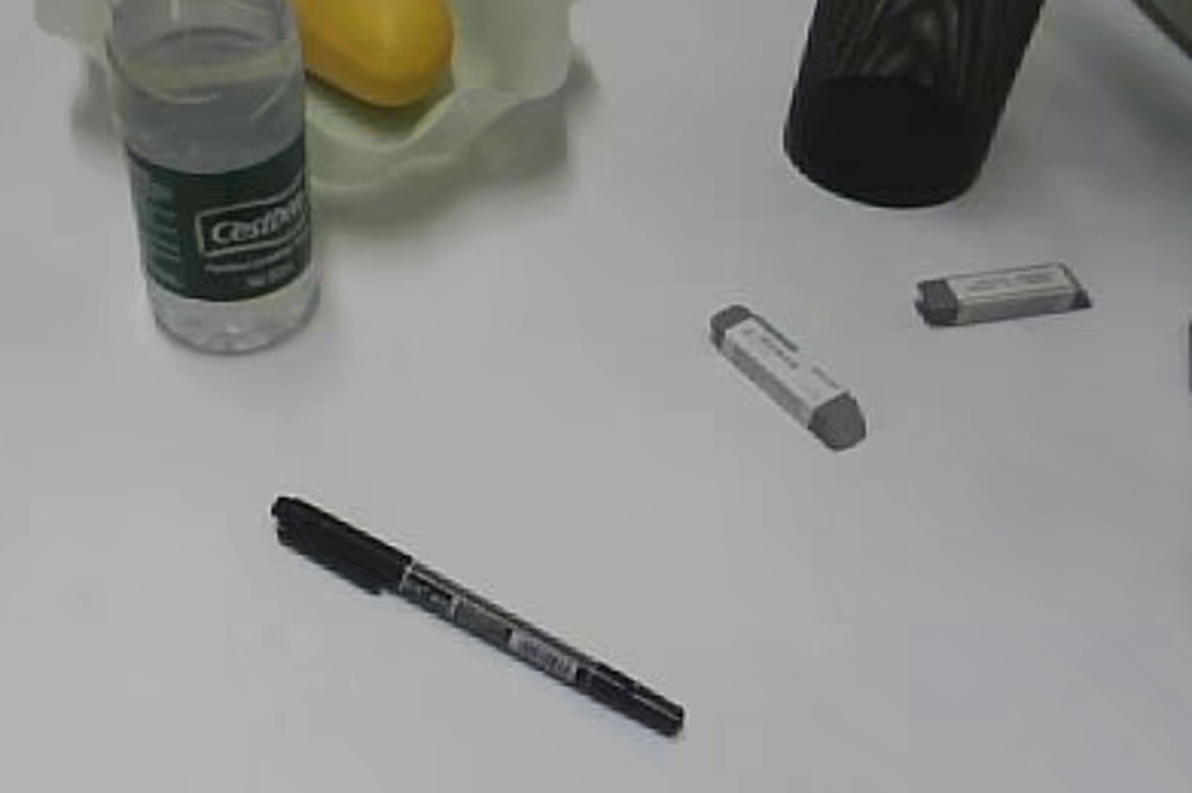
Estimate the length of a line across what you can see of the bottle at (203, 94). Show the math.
Actual size ~ 5.7 cm
Edge pixels: (116, 108), (303, 80)
Apparent size = sqrt((303 - 116)**2 + (108 - 80)**2) = 189 px
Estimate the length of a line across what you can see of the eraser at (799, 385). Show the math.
Actual size ~ 6.5 cm
Edge pixels: (719, 314), (858, 438)
Apparent size = sqrt((858 - 719)**2 + (438 - 314)**2) = 186 px
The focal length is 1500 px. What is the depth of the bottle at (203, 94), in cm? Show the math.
Depth = focal length * actual size / apparent size = 1500 * 5.7 / 189 = 45.2 cm
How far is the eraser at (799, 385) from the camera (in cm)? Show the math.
Depth = focal length * actual size / apparent size = 1500 * 6.5 / 186 = 52.4 cm
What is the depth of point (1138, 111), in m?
0.62
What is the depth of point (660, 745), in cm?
41.8
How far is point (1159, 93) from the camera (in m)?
0.63
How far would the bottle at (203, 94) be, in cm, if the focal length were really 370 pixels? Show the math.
Depth = focal length * actual size / apparent size = 370 * 5.7 / 189 = 11.2 cm
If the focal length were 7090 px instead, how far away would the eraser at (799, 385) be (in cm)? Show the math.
Depth = focal length * actual size / apparent size = 7090 * 6.5 / 186 = 247.8 cm
